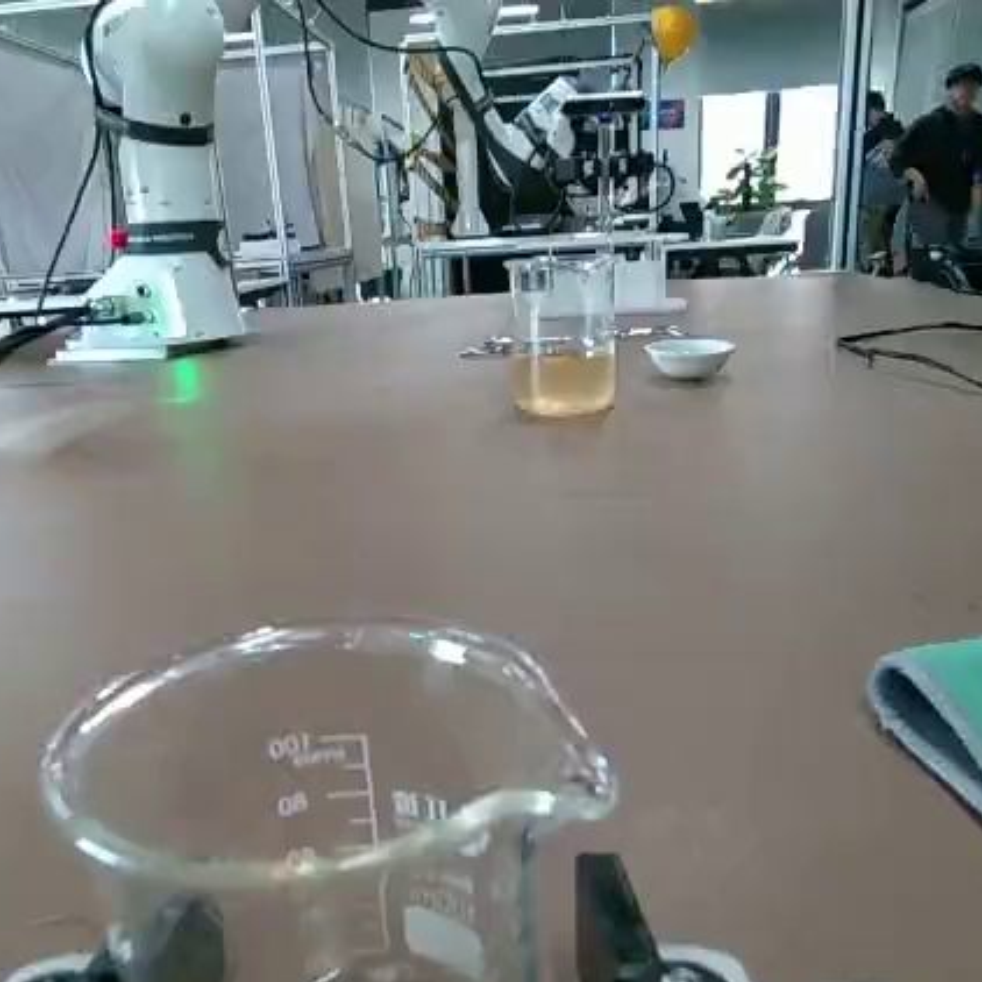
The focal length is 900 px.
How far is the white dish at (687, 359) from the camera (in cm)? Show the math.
Physical size ≈ 5.6 cm
Edges: (652, 359), (727, 359)
Apparent size = 727 - 652 = 75 px
Depth = focal length × physical size / apparent size = 900 × 5.6 / 75 = 67.2 cm
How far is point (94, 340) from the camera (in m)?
1.06
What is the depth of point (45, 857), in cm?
19.9
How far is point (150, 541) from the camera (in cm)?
41.1
